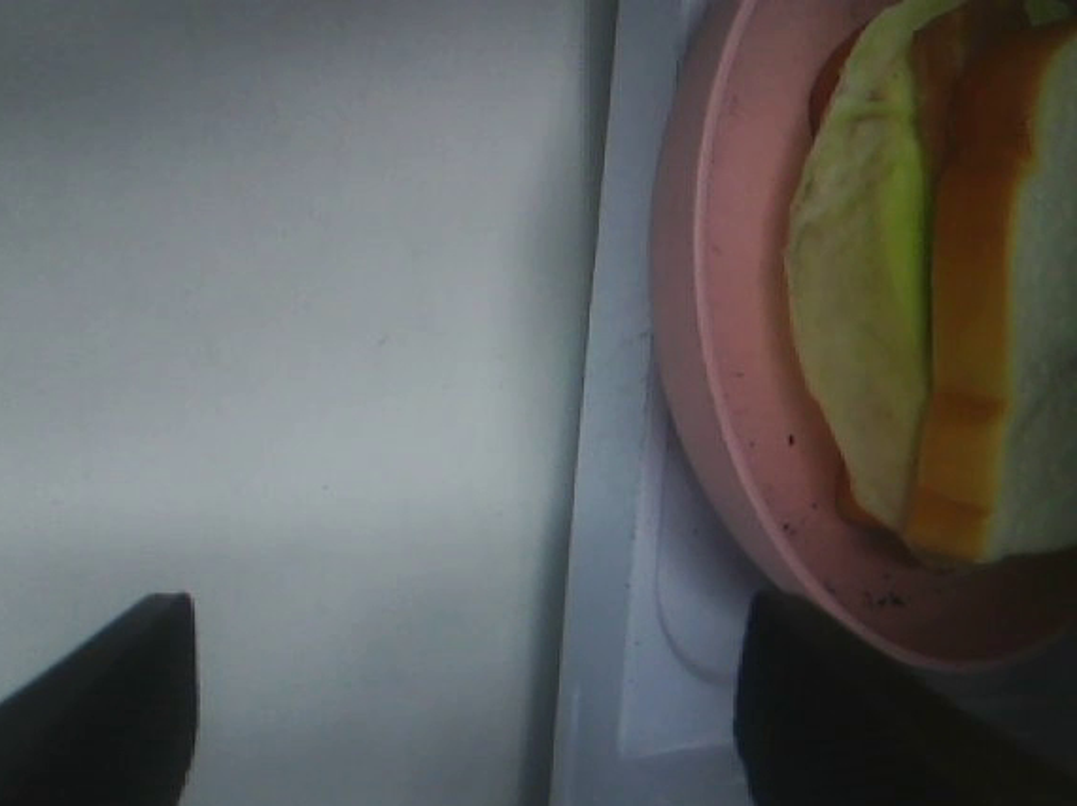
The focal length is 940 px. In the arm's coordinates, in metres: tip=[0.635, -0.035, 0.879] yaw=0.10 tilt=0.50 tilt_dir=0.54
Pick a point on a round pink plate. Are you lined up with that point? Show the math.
Round pink plate: at (751, 425)
Going straight down, the gripper lands at: (228, 464)
Offset right in the picture ≈ 0.115 m
Offset up in the picture ≈ 0.012 m
Picture right, in the arm's axes = (cos(yaw), sin(yaw)) = (cos(0.10), sin(0.10)) = (0.995, 0.100)
Picture up, in the arm's axes = (-sin(yaw), cos(yaw)) = (-0.100, 0.995)
Move = offset right × picture right + offset up × picture up = 0.115 × (0.995, 0.100) + 0.012 × (-0.100, 0.995) = (0.113, 0.023) m
Target = tip + move = (0.635, -0.035) + (0.113, 0.023) = (0.748, -0.012) m
Length of the move = √(0.113² + 0.023²) = 0.115 m
Lined up (within 0.02 m)? 0.115 ≥ 0.02, so no
